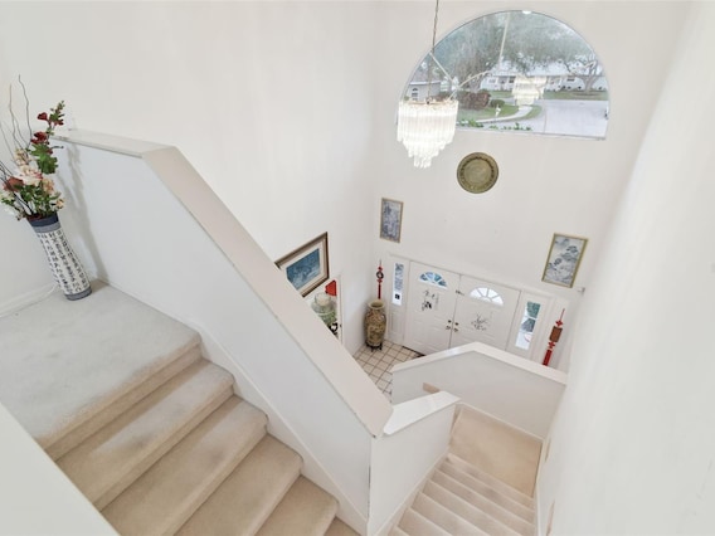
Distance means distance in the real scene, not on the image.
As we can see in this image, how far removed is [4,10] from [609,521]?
139 inches

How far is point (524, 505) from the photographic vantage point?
310 cm

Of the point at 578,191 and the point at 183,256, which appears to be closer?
the point at 183,256

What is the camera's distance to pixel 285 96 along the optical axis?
11.6 feet

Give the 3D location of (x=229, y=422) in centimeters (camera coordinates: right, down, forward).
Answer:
(-65, 79, 180)

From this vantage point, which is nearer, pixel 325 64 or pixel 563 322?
pixel 325 64

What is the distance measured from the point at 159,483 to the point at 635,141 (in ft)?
16.0

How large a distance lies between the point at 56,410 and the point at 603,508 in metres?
2.23

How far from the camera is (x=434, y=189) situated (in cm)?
508

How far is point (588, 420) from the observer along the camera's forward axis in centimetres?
207

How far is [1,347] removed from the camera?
178 centimetres

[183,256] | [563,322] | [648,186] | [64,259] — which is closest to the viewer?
[183,256]

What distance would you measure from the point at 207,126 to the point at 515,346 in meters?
5.03

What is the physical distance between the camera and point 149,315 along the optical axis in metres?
2.02

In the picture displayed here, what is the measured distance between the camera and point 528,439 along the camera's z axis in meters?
3.98

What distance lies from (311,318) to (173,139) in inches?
83.5

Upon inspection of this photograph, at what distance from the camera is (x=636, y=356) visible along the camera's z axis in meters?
1.54

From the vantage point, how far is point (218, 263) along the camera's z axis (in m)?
1.46

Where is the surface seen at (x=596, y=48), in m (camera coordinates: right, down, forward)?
(2.45, -2.26, 3.67)

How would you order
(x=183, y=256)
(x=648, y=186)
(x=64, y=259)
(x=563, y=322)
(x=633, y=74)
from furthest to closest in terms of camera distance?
(x=563, y=322)
(x=633, y=74)
(x=648, y=186)
(x=64, y=259)
(x=183, y=256)

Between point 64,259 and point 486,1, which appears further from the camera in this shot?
point 486,1

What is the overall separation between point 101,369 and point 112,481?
0.52 metres

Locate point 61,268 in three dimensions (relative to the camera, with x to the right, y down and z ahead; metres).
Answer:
(-1.69, 0.00, 2.00)
